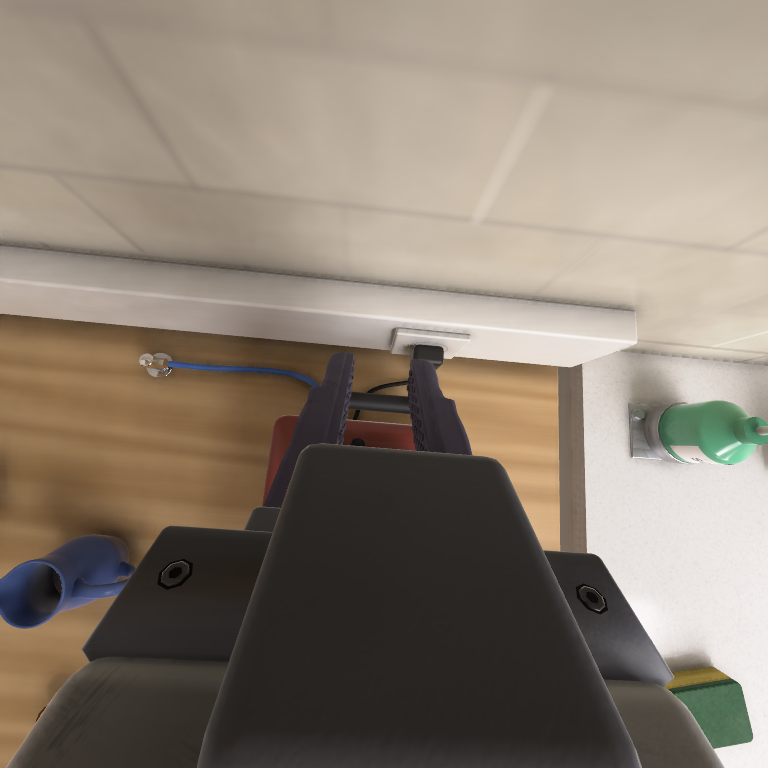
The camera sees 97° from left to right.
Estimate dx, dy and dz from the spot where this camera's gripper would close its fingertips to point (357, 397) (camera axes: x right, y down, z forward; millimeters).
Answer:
(-13, 14, 14)

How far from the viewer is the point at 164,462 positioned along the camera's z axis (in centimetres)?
45.1

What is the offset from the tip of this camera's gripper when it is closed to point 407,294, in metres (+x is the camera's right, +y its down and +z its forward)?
(0.026, -0.088, 0.186)

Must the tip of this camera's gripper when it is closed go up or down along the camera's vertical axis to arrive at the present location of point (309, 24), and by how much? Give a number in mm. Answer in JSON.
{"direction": "up", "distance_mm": 142}

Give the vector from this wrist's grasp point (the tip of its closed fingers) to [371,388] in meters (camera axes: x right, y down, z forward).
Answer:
(-0.017, 0.013, 0.318)

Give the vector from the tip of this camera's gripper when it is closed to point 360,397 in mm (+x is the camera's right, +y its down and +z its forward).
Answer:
(-11, 14, 14)

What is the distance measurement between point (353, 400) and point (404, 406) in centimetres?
2.8

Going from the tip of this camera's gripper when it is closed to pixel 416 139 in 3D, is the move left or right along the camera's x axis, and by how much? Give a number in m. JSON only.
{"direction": "right", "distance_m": 0.019}

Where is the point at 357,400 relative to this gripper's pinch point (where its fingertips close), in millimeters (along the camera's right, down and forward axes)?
(-13, 15, 14)

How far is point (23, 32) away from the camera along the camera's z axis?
0.15 m

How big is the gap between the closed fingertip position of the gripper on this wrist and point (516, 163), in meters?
0.15

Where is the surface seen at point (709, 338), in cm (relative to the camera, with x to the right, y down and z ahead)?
(42.2, -5.9, 43.5)

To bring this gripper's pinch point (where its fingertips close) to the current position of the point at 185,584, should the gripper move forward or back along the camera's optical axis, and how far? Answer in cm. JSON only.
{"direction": "back", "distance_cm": 11.7}

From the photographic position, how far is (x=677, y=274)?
29.7 cm

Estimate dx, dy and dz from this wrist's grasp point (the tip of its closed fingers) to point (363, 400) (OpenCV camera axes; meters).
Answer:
(-0.010, 0.015, 0.014)

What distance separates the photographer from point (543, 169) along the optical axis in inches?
7.84

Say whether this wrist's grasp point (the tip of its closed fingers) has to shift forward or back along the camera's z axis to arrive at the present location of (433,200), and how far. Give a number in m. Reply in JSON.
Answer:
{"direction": "forward", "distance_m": 0.063}

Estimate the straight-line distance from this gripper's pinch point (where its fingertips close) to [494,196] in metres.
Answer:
0.15
